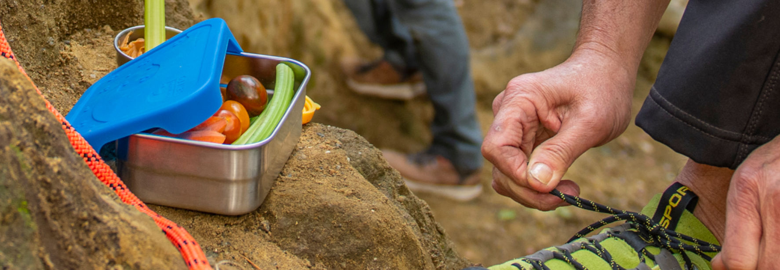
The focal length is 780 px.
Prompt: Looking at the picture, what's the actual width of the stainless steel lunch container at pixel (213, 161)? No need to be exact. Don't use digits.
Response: five inches

